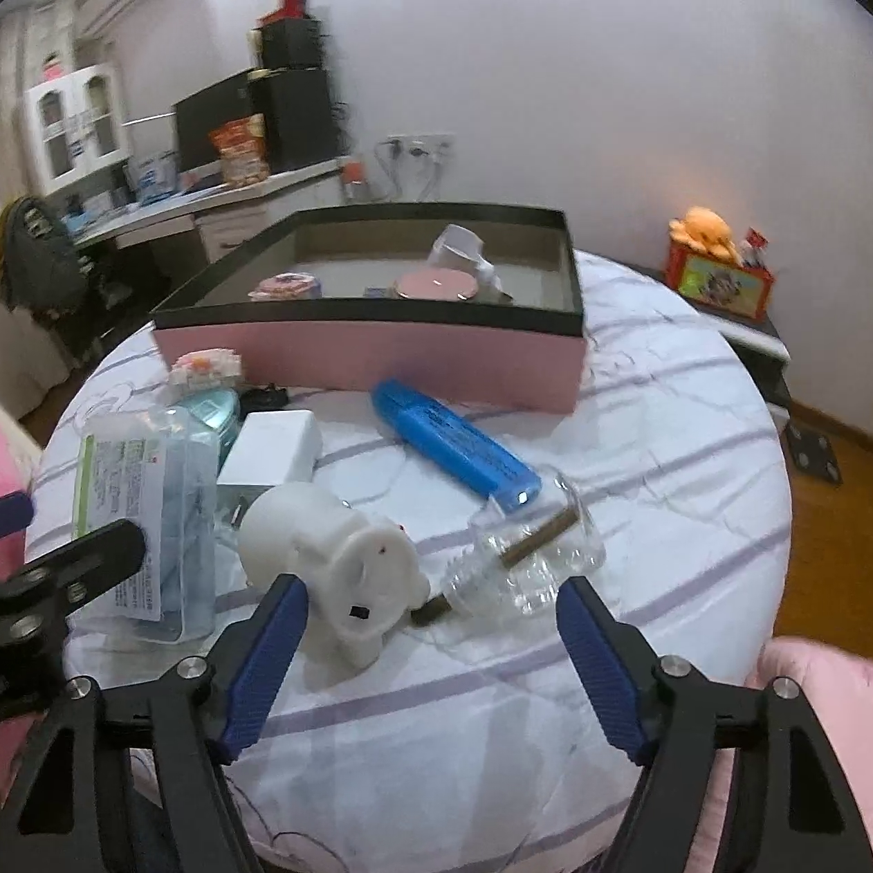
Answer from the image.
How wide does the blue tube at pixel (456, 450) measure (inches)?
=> 1.0 inches.
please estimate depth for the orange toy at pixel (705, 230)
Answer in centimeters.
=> 84.2 centimeters.
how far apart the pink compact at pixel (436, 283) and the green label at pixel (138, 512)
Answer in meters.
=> 0.181 meters.
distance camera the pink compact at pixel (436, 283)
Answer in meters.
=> 0.214 meters.
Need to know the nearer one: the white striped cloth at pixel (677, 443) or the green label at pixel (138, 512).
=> The green label.
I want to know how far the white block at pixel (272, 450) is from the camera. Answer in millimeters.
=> 188 millimeters.
